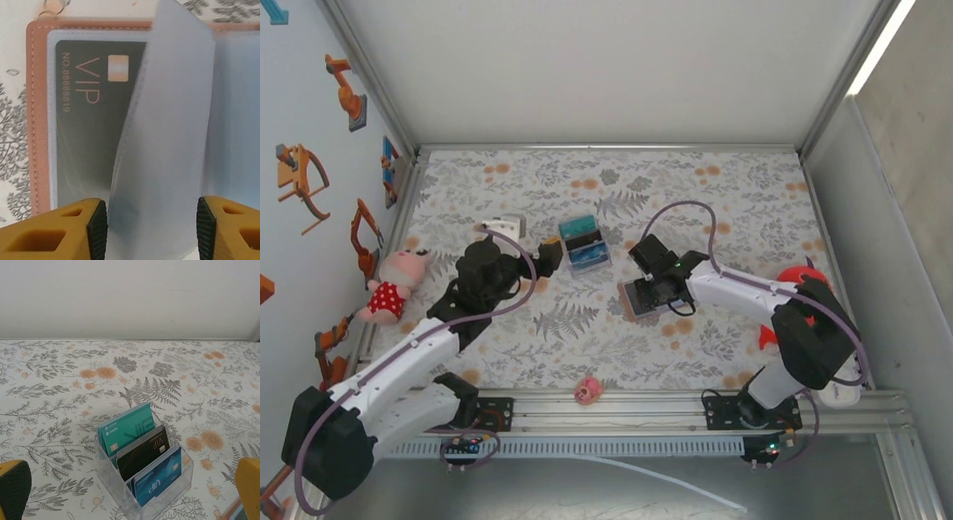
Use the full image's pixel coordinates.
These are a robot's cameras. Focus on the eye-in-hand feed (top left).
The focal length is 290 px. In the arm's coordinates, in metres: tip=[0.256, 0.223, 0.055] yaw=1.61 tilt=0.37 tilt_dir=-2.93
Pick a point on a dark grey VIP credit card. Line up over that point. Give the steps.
Dark grey VIP credit card: at (85, 137)
Going straight down, the gripper lands at: (155, 190)
Error right in the image ≈ -0.032 m
Error up in the image ≈ 0.017 m
Image right, in the arm's axes = (cos(yaw), sin(yaw)) = (cos(1.61), sin(1.61)) = (-0.039, 0.999)
Image up, in the arm's axes = (-sin(yaw), cos(yaw)) = (-0.999, -0.039)
Move = error right × image right + error up × image up = -0.032 × (-0.039, 0.999) + 0.017 × (-0.999, -0.039) = (-0.016, -0.033) m
Goal = tip + move = (0.256, 0.223) + (-0.016, -0.033) = (0.240, 0.190) m
Distance to move = √((-0.016)² + (-0.033)²) = 0.037 m
Already lined up (within 0.02 m)? 0.037 ≥ 0.02, so no
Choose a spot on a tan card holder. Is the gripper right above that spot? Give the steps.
Tan card holder: at (36, 115)
Going straight down, the gripper lands at: (155, 190)
Error right in the image ≈ -0.057 m
Error up in the image ≈ 0.026 m
Image right, in the arm's axes = (cos(yaw), sin(yaw)) = (cos(1.61), sin(1.61)) = (-0.039, 0.999)
Image up, in the arm's axes = (-sin(yaw), cos(yaw)) = (-0.999, -0.039)
Move = error right × image right + error up × image up = -0.057 × (-0.039, 0.999) + 0.026 × (-0.999, -0.039) = (-0.024, -0.058) m
Goal = tip + move = (0.256, 0.223) + (-0.024, -0.058) = (0.232, 0.165) m
Distance to move = √((-0.024)² + (-0.058)²) = 0.063 m
Lined up (within 0.02 m)? 0.063 ≥ 0.02, so no
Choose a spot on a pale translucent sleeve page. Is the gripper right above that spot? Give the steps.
Pale translucent sleeve page: at (164, 115)
Going straight down, the gripper lands at: (155, 190)
Error right in the image ≈ 0.003 m
Error up in the image ≈ 0.029 m
Image right, in the arm's axes = (cos(yaw), sin(yaw)) = (cos(1.61), sin(1.61)) = (-0.039, 0.999)
Image up, in the arm's axes = (-sin(yaw), cos(yaw)) = (-0.999, -0.039)
Move = error right × image right + error up × image up = 0.003 × (-0.039, 0.999) + 0.029 × (-0.999, -0.039) = (-0.029, 0.002) m
Goal = tip + move = (0.256, 0.223) + (-0.029, 0.002) = (0.227, 0.225) m
Distance to move = √((-0.029)² + 0.002²) = 0.029 m
Lined up (within 0.02 m)? 0.029 ≥ 0.02, so no
